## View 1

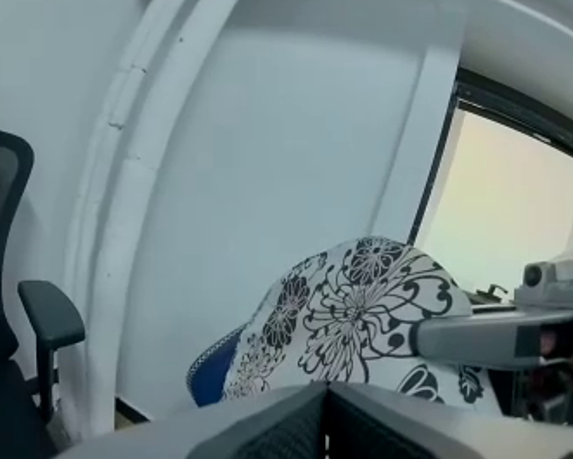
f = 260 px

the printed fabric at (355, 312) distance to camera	7.3 in
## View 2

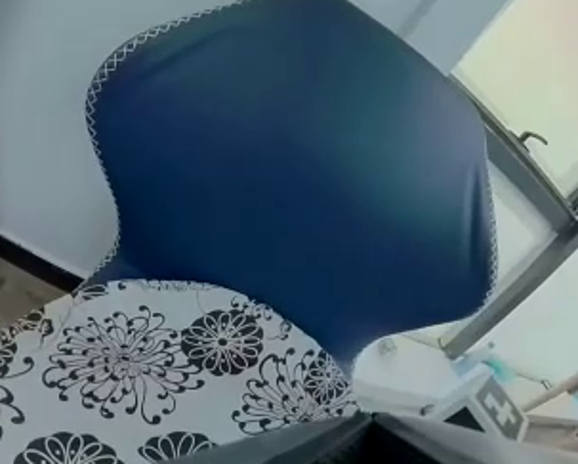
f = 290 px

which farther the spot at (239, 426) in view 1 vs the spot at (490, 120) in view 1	the spot at (490, 120) in view 1
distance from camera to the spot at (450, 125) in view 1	34.2 in
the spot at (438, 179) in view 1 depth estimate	34.7 in
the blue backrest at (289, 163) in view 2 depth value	11.7 in
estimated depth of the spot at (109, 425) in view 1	25.1 in
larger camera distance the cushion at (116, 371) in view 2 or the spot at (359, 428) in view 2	the cushion at (116, 371) in view 2
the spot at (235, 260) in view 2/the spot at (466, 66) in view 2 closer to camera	the spot at (235, 260) in view 2
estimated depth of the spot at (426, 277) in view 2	12.0 in
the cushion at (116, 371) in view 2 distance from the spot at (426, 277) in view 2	13.4 in
